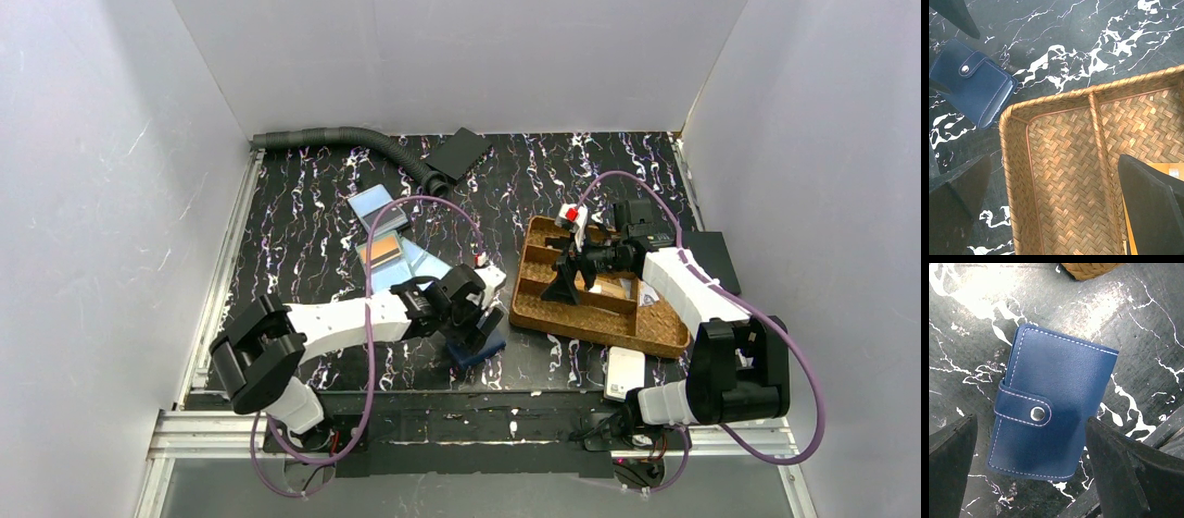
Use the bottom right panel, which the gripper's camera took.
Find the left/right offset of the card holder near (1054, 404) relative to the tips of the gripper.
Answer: right 1.6 cm
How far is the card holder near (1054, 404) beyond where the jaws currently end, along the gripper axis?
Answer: roughly 1.0 cm
